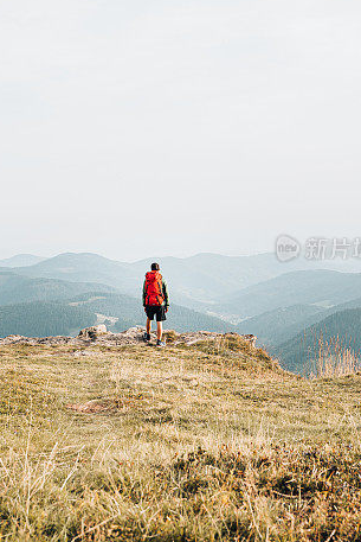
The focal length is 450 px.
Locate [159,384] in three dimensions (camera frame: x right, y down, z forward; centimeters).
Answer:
(-76, 386, 1515)

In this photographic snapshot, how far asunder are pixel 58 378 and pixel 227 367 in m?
8.74

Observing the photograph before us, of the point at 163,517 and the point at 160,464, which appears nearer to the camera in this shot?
the point at 163,517

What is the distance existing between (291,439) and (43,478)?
5.30m

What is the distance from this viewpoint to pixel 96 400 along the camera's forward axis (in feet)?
42.5

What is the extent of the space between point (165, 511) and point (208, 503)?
468 millimetres

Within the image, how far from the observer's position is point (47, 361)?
2162cm

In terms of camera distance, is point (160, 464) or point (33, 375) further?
point (33, 375)

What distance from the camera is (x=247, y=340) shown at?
2945 centimetres

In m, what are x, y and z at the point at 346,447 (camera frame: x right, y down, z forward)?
(2.54, 2.77, 7.33)

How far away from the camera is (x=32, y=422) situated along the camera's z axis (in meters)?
9.62

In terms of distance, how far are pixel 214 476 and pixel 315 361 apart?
18.8 meters

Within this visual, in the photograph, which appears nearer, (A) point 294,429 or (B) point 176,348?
(A) point 294,429

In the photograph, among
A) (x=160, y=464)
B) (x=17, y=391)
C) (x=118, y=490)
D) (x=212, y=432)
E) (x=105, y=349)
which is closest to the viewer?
(x=118, y=490)

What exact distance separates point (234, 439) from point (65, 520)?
4.39 meters

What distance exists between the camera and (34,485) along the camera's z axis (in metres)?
4.42

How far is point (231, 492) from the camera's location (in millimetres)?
4812

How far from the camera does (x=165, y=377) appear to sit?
16.7 m

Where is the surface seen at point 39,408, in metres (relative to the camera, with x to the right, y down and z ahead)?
(-3.58, 3.53, 11.27)

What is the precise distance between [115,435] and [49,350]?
18.2 m

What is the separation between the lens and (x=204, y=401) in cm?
1310

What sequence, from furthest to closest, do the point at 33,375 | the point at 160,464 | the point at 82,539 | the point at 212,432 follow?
the point at 33,375
the point at 212,432
the point at 160,464
the point at 82,539

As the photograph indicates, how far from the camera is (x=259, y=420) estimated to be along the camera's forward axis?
35.7 ft
